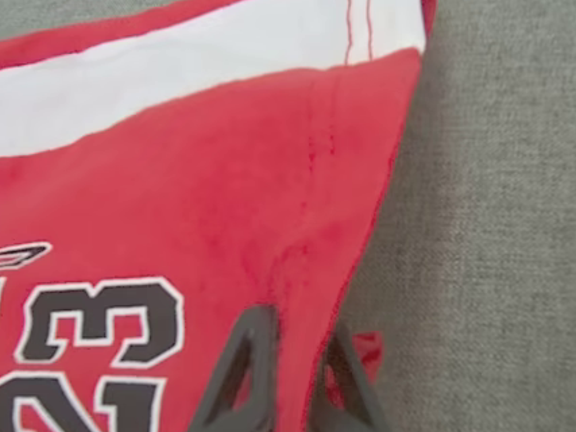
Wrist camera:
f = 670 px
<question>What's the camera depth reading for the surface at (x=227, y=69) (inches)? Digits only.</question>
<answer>6.3</answer>
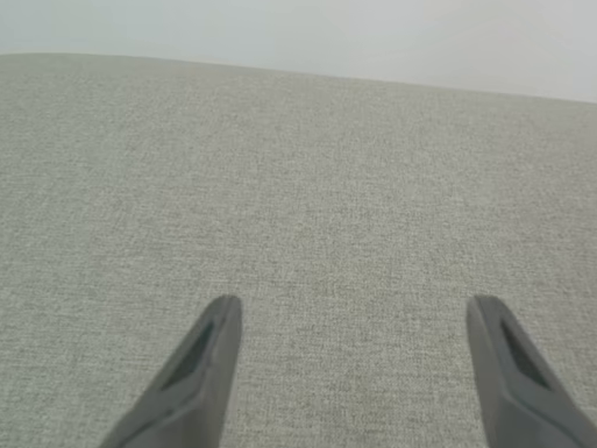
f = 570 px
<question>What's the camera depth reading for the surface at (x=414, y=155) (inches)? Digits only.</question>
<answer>12.1</answer>
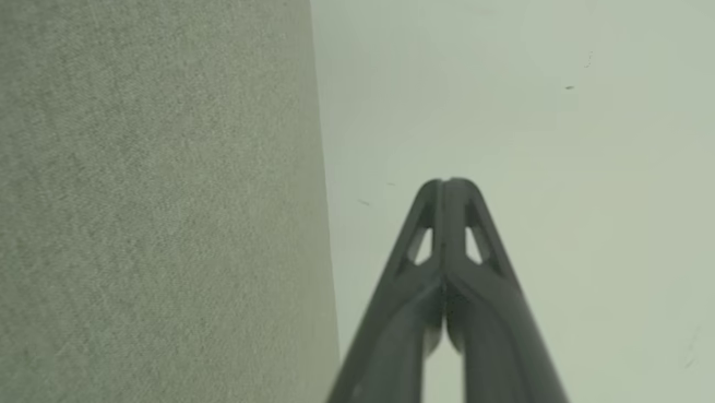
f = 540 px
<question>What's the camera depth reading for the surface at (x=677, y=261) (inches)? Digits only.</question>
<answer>23.0</answer>
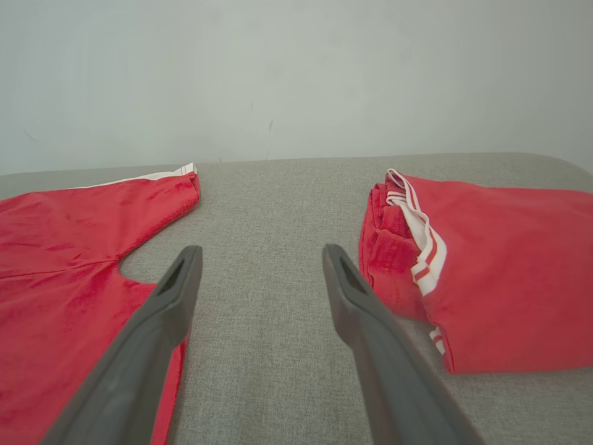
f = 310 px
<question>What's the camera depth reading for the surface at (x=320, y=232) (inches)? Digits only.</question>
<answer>11.0</answer>
